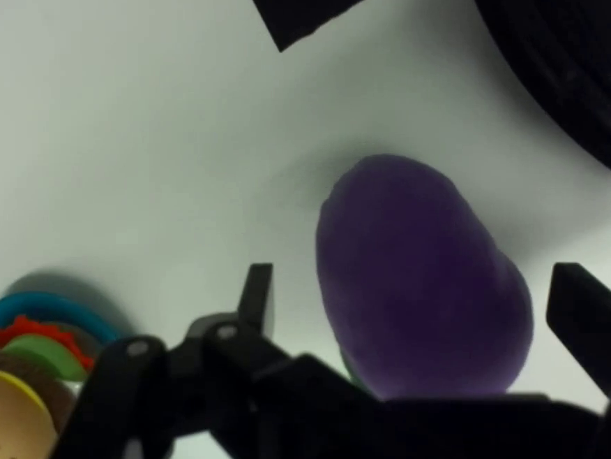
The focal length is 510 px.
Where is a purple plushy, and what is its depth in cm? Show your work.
Location: (425, 291)
Opposite edges: (319, 282), (516, 269)
Apparent size = √((516 - 319)² + (282 - 269)²) = 197 px
Physical size ≈ 6.1 cm
Depth = focal length · physical size / apparent size = 510 · 6.1 / 197 = 15.8 cm
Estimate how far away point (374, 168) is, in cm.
16.6
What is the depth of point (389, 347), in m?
0.15
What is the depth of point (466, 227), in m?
0.15
